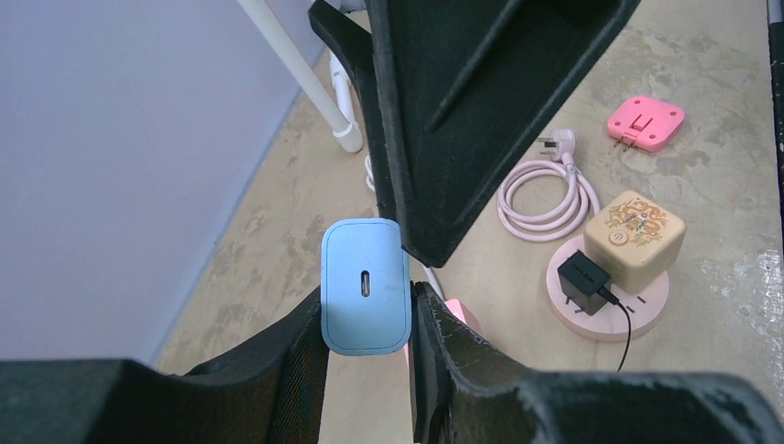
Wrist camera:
Along whichever side is longest, how long is the blue charger near (366, 279)?
A) 42 millimeters
B) 61 millimeters
A
Before the grasp: does the blue charger near (366, 279) fit within a 40 millimeters grip aperture?
A) No
B) Yes
B
Kindly provide the distance between the pink adapter near (643, 124) and the blue charger near (366, 279).
A) 436 millimeters
B) 229 millimeters
A
